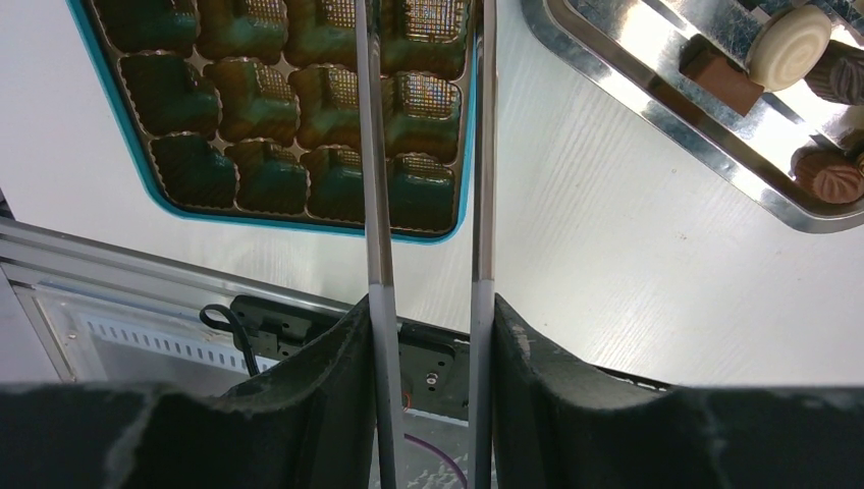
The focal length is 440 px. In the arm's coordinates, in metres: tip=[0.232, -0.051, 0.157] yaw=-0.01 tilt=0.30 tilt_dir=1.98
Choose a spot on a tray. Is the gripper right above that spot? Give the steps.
Tray: at (229, 71)
Going straight down, the gripper lands at: (456, 179)
Error right in the picture ≈ -0.115 m
Error up in the picture ≈ 0.047 m
Picture right, in the arm's axes = (cos(yaw), sin(yaw)) = (cos(-0.01), sin(-0.01)) = (1.000, -0.010)
Picture up, in the arm's axes = (-sin(yaw), cos(yaw)) = (0.010, 1.000)
Move = error right * picture right + error up * picture up = -0.115 * (1.000, -0.010) + 0.047 * (0.010, 1.000) = (-0.115, 0.048) m
Target = tip + move = (0.232, -0.051) + (-0.115, 0.048) = (0.117, -0.003) m
Distance to move = sqrt((-0.115)^2 + 0.048^2) = 0.125 m
Lined up (within 0.02 m)? 0.125 >= 0.02, so no
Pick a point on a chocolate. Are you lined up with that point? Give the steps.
Chocolate: at (829, 177)
Going straight down, the gripper lands at: (456, 179)
Error right in the picture ≈ 0.205 m
Error up in the picture ≈ -0.010 m
Picture right, in the arm's axes = (cos(yaw), sin(yaw)) = (cos(-0.01), sin(-0.01)) = (1.000, -0.010)
Picture up, in the arm's axes = (-sin(yaw), cos(yaw)) = (0.010, 1.000)
Move = error right * picture right + error up * picture up = 0.205 * (1.000, -0.010) + (-0.010) * (0.010, 1.000) = (0.205, -0.012) m
Target = tip + move = (0.232, -0.051) + (0.205, -0.012) = (0.437, -0.063) m
Distance to move = sqrt(0.205^2 + (-0.012)^2) = 0.205 m
Lined up (within 0.02 m)? 0.205 >= 0.02, so no
